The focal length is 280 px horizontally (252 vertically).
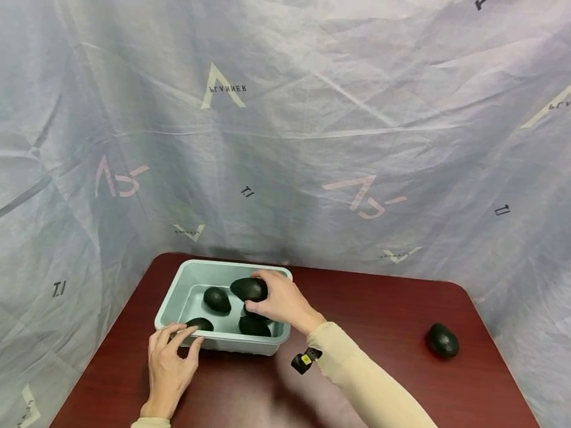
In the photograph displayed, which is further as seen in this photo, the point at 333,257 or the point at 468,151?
the point at 333,257

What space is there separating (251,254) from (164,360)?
43.9 cm

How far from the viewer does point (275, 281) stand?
0.533 m

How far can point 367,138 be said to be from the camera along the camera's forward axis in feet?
1.825

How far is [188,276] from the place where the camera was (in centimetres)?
73.4

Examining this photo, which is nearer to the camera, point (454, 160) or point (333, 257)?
point (454, 160)

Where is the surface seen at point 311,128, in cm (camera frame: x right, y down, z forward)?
(4.9, -17.7, 52.9)

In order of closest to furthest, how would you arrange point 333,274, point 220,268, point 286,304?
point 286,304 < point 220,268 < point 333,274

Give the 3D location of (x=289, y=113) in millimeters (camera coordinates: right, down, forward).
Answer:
(7, -207, 522)

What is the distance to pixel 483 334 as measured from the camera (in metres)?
0.798

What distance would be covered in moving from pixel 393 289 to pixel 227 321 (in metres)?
0.553

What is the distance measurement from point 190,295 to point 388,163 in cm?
63.8

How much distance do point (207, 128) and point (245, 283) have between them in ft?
1.244

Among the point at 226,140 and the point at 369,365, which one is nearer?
the point at 369,365

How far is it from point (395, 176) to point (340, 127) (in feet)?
0.586

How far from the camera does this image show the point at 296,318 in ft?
1.587

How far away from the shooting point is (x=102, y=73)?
0.516 metres

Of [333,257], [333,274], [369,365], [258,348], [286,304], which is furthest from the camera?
[333,274]

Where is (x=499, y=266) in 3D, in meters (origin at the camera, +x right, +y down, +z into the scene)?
(0.588, 0.160, 0.809)

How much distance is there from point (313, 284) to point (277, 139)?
0.624 m

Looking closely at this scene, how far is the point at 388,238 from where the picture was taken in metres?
0.787

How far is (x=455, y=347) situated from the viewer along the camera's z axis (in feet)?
2.328

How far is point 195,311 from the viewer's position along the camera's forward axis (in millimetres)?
754
